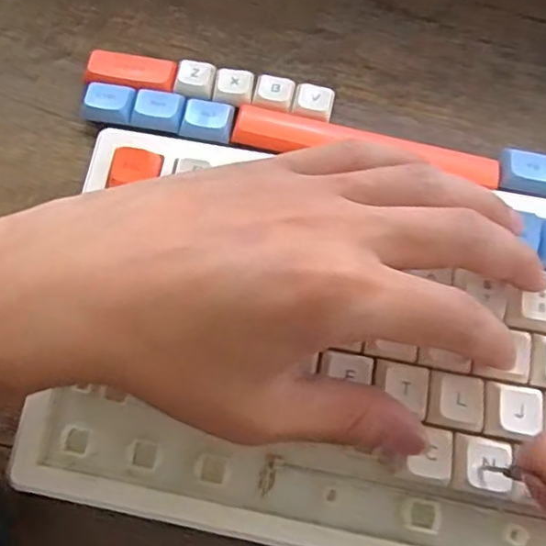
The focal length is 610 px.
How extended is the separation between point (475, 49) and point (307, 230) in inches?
7.26

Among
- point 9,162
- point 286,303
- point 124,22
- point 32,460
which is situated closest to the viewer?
point 286,303

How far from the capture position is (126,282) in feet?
0.51

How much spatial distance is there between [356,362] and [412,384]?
0.064 ft

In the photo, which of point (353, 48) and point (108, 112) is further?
point (353, 48)

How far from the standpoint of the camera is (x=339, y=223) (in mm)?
173

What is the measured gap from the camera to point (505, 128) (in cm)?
28.7

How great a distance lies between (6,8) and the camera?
0.921 ft

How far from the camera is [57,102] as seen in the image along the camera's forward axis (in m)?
0.27

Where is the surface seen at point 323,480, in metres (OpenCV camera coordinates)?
(0.016, 0.070, 0.218)

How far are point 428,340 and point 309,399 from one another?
3.7cm

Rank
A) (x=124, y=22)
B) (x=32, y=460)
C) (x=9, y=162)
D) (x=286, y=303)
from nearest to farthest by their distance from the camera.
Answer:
(x=286, y=303), (x=32, y=460), (x=9, y=162), (x=124, y=22)

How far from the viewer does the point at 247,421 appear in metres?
0.18

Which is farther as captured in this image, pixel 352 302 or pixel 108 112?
pixel 108 112

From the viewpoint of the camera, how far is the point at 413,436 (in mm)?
200

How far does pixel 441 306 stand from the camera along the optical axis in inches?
6.83

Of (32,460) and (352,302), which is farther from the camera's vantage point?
(32,460)

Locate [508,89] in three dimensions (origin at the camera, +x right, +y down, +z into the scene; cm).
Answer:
(11.0, -8.7, 29.3)

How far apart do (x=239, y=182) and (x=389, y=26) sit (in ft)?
0.53

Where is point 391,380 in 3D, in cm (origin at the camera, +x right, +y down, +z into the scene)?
(3.9, 3.5, 21.6)

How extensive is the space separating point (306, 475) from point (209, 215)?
0.10 metres

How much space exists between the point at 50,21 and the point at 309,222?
197 mm

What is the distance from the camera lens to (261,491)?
0.22 m
